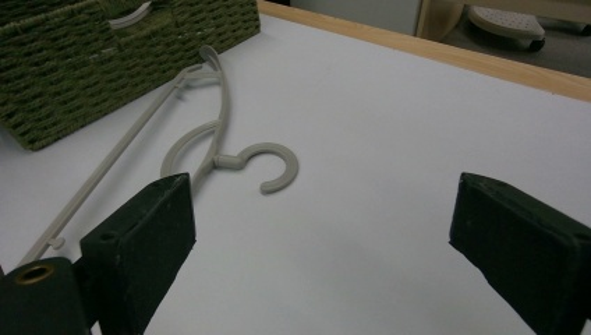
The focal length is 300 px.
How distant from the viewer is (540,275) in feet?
0.224

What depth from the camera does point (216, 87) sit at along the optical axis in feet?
1.348

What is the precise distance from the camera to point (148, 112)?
349mm

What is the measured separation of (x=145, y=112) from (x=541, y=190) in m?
0.402

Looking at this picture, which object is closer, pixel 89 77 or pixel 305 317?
pixel 305 317

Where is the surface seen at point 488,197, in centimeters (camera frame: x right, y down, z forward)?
(5.3, 0.8, 8.2)

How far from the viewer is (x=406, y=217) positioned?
24.9cm

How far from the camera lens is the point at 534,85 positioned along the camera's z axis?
15.11 inches

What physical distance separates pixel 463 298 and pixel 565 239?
0.550 feet

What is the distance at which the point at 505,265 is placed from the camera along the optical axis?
0.255 ft

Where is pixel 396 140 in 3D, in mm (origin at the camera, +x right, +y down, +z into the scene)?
(105, -28, 312)

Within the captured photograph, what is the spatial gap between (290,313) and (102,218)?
7.59 inches

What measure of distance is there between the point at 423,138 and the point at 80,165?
36.5 centimetres

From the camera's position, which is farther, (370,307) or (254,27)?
(254,27)

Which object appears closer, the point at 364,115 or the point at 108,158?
the point at 108,158

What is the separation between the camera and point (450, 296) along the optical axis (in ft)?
0.670

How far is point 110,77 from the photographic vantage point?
1.213 ft
